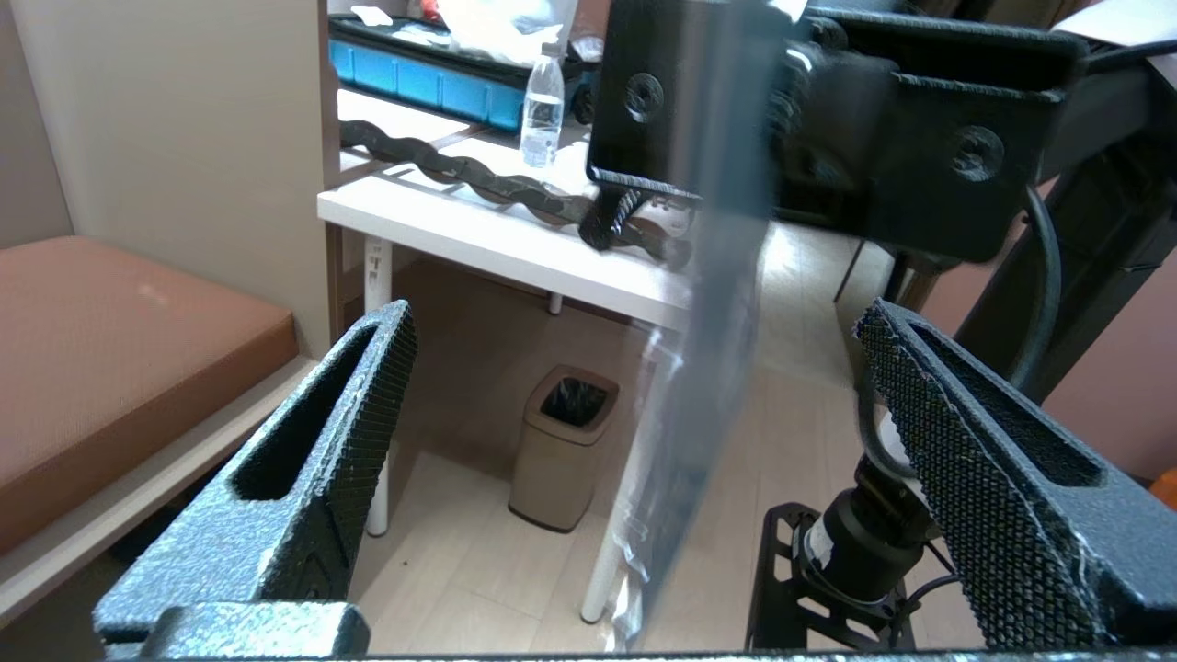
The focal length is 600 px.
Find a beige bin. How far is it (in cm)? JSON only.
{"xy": [564, 447], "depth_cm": 117.3}
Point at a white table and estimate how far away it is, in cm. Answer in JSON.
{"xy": [516, 239], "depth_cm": 80.0}
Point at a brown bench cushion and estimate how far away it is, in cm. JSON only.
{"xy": [119, 341], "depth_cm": 77.1}
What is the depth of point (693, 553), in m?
1.334
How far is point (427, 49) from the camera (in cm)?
111.0
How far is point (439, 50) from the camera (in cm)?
109.7
